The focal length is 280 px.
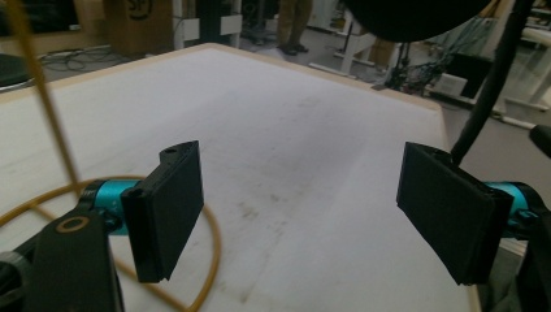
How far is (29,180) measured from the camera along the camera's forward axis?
237 millimetres

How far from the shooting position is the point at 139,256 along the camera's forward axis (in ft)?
0.24

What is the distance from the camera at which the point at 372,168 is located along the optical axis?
1.073ft

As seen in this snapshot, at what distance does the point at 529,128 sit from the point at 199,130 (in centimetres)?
347.6

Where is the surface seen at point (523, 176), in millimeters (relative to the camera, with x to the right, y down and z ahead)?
(1706, 138, 1929)

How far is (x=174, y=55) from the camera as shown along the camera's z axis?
0.57 meters

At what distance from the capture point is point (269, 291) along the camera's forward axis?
18.5 cm

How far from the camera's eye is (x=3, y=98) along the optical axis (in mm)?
339

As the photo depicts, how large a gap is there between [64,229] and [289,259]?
0.552 feet

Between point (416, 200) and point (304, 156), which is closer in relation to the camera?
point (416, 200)

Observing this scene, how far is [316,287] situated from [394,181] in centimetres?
17.0

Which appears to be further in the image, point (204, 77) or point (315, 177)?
point (204, 77)

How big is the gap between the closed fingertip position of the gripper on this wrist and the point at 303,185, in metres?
0.17

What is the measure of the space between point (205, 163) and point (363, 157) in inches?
7.34

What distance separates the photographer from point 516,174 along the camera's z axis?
1.93 metres

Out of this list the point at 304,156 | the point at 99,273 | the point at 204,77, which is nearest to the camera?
the point at 99,273

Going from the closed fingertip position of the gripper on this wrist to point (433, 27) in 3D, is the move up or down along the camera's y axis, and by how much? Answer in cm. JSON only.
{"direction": "up", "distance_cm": 7.7}

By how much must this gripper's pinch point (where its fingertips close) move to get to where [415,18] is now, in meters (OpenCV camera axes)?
(0.065, -0.081, 0.036)

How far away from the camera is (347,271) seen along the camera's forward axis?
0.21m

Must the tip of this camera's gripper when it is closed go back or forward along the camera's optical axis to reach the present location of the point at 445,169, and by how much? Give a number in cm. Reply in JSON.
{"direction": "back", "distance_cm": 3.2}

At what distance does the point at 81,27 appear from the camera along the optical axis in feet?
8.12

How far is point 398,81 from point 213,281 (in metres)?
2.28

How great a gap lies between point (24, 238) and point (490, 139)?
2950mm

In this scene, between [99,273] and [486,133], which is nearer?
[99,273]

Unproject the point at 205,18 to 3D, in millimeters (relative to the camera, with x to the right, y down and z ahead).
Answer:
(-357, -703, 1437)

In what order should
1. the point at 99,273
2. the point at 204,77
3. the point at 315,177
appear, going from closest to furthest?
1. the point at 99,273
2. the point at 315,177
3. the point at 204,77

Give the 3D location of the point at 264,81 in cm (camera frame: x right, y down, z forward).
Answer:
(-2.0, -13.6, 51.4)
